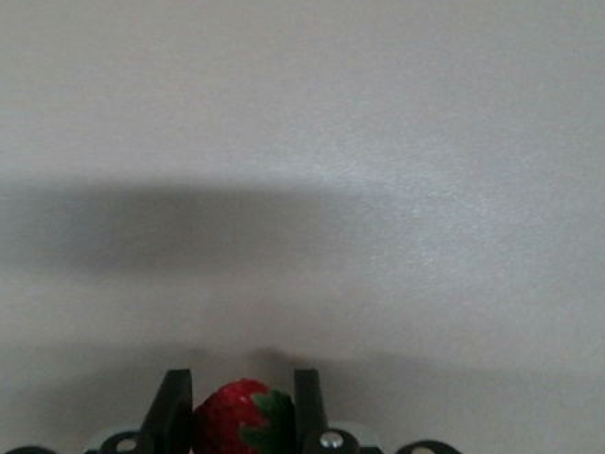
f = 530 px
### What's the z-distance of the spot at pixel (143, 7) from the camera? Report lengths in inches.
7.3 in

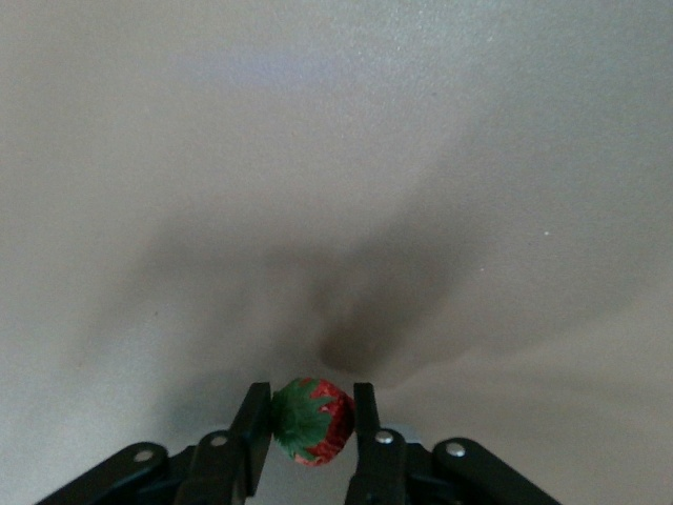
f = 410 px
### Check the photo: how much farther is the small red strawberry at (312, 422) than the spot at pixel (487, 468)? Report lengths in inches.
1.5 in

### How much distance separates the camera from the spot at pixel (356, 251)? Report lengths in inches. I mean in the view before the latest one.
7.5 in

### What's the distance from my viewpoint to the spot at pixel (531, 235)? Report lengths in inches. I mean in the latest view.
5.8 in

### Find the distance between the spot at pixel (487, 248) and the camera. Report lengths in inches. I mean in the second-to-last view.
7.5 in

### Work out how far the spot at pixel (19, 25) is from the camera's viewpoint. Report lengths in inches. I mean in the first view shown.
7.2 in

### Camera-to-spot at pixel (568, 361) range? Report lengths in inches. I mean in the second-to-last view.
7.6 in

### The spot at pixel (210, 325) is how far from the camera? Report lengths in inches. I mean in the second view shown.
6.7 in

